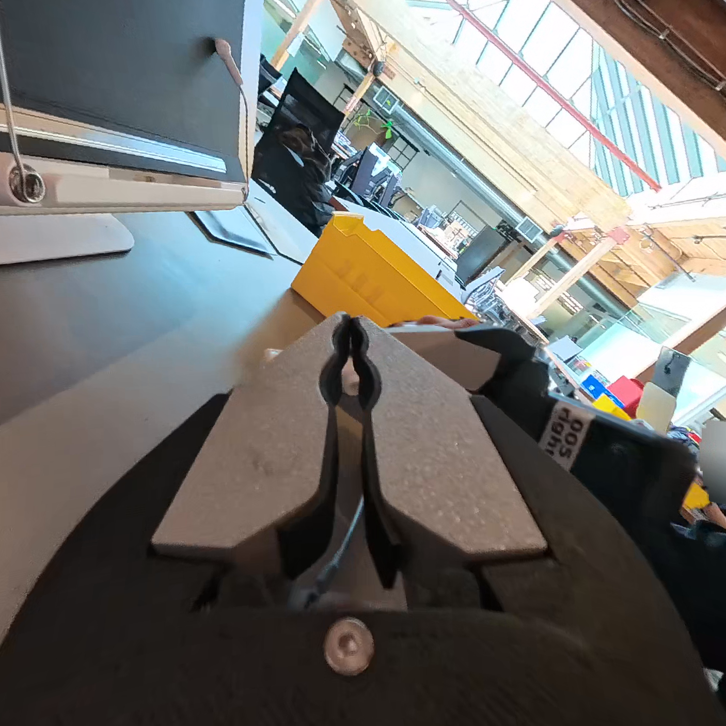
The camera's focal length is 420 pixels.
depth at the point at column 550, row 426	26.3 cm
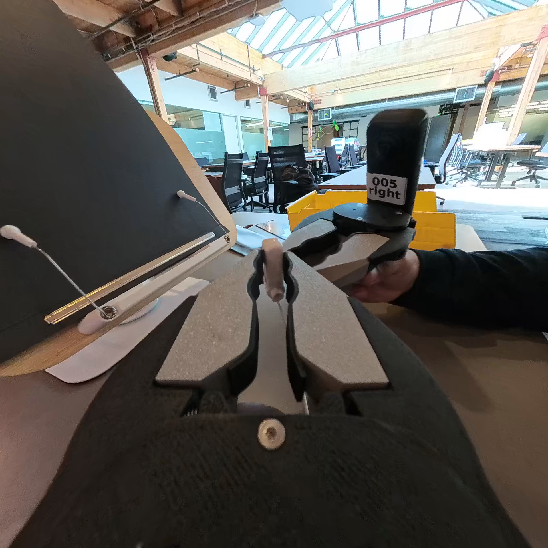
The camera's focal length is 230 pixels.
depth at the point at column 511, row 163	453.9 cm
